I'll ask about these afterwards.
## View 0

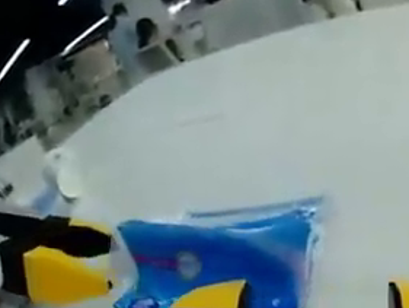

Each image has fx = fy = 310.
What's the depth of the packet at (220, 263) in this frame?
167 mm

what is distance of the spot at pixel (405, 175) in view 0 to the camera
171 mm

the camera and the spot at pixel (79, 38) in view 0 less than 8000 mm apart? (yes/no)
yes

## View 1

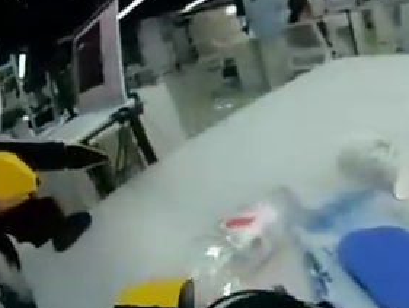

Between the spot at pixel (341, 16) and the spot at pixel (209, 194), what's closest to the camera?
the spot at pixel (209, 194)

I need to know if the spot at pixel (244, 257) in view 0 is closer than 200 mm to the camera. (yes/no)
yes

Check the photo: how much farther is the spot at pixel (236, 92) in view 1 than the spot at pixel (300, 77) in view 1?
3722 mm

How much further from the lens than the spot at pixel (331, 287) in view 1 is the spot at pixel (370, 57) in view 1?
714 mm

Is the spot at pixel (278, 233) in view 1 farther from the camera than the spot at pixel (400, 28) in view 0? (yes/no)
no

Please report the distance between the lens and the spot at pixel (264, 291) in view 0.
145 mm

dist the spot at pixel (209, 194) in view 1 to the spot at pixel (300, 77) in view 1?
654 mm

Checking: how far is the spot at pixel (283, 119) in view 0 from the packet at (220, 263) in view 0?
210 mm

